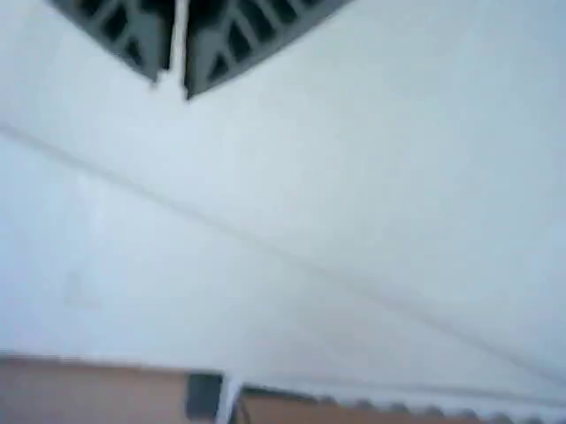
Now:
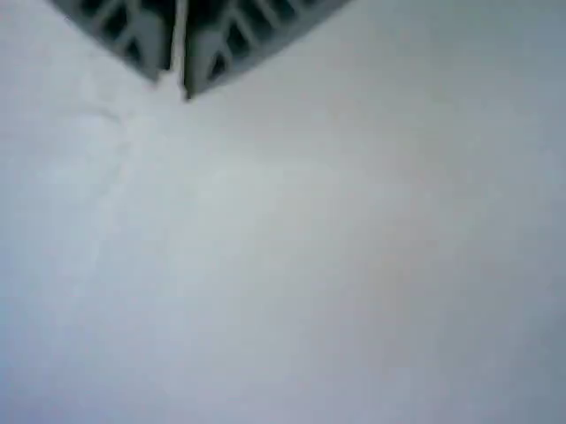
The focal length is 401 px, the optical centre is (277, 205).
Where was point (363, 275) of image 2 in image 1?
[379, 330]
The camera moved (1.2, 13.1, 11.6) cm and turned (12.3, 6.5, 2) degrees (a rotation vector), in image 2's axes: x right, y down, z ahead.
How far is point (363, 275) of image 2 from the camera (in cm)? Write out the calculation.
Same point in image 1: (379, 330)
Lens distortion: small
With the camera's turn undone = (379, 330) rotated by (-12.3, -6.5, -2) degrees = (345, 425)
Shift in y = 425 - 275 = 150 px
Pixels from centre = 425 - 205 = 220 px
Depth = (focal length * move down - pixels from centre * move ahead) / shift = (401 * 13.1 - 220 * 11.6) / 150 = (5253.1 - 2552) / 150 = 2701.1 / 150 = 18.0 cm
